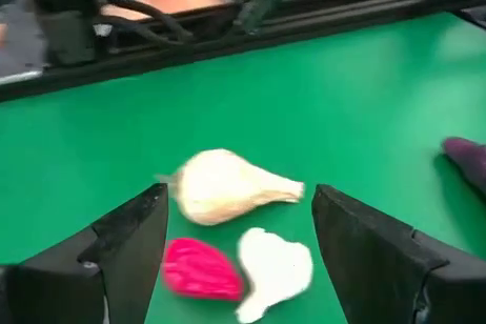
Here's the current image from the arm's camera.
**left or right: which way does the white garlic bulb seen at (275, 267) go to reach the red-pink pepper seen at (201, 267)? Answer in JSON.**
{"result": "left"}

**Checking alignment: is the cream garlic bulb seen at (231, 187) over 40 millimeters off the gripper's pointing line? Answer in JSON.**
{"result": false}

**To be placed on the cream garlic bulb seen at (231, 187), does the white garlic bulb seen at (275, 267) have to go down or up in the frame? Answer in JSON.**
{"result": "up"}

